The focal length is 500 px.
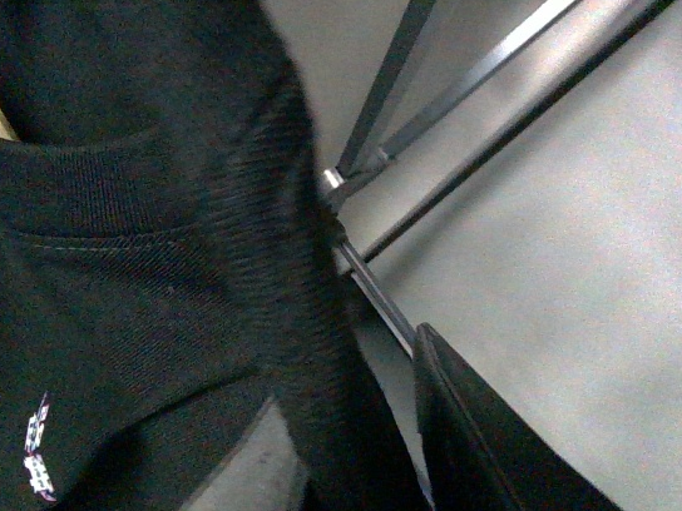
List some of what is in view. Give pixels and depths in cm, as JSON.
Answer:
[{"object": "shirt", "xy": [110, 252], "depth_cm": 10.2}]

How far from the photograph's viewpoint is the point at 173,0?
0.064 metres

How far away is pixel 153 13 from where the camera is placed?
0.211ft

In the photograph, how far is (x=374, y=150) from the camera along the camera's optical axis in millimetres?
749

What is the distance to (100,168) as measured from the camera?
0.096 metres

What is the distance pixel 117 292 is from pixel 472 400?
0.077 metres

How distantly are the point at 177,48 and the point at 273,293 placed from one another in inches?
1.37

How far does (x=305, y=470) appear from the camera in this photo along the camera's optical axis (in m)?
0.063

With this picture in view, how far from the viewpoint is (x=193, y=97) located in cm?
6.5

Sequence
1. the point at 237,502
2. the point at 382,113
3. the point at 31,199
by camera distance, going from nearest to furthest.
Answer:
1. the point at 237,502
2. the point at 31,199
3. the point at 382,113

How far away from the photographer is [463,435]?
0.243 feet

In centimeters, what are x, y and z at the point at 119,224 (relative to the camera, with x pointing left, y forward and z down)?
(4.5, 10.0, -0.6)

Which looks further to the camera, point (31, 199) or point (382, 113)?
point (382, 113)

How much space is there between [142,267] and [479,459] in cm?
7.4

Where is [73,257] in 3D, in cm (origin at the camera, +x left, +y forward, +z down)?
(5.8, 10.5, 0.0)

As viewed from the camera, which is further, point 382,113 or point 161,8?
point 382,113

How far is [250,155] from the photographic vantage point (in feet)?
0.209

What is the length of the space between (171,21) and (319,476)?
0.063 meters
